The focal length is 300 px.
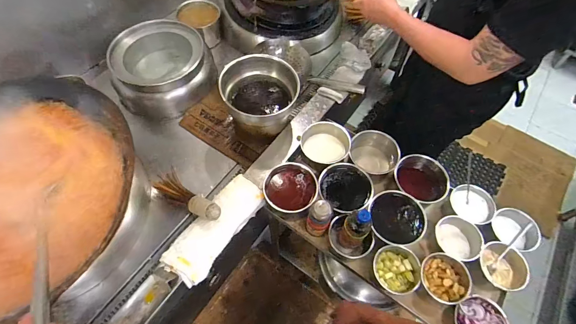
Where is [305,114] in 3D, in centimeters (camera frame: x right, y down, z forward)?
(6.3, -17.0, 108.6)

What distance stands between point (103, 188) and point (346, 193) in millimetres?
648

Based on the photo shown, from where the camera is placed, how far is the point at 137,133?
1099 millimetres

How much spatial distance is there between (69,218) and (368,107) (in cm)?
180.4

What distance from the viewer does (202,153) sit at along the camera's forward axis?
3.522 feet

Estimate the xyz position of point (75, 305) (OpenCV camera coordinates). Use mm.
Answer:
(-592, 400, 843)

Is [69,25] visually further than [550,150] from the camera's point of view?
No

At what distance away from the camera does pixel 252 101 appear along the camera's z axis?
3.404 ft

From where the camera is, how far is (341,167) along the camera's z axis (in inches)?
36.06

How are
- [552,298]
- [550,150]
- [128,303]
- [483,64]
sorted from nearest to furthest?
[483,64], [128,303], [552,298], [550,150]

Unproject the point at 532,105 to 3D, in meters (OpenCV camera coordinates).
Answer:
(1.691, -0.394, 2.097)

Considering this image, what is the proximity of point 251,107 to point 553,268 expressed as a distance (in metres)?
1.654

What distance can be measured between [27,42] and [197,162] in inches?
30.55

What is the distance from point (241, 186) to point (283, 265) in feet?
2.889

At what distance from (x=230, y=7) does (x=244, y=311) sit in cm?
146.8

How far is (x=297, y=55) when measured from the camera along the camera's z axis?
119.8 centimetres

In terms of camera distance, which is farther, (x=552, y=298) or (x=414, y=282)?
(x=552, y=298)

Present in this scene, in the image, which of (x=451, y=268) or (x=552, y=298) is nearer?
(x=451, y=268)

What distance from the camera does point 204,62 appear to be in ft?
3.728

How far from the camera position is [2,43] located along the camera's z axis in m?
1.056

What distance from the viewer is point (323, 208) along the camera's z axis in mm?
777

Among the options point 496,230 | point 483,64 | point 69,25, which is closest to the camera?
point 483,64

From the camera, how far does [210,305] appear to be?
154.0 centimetres
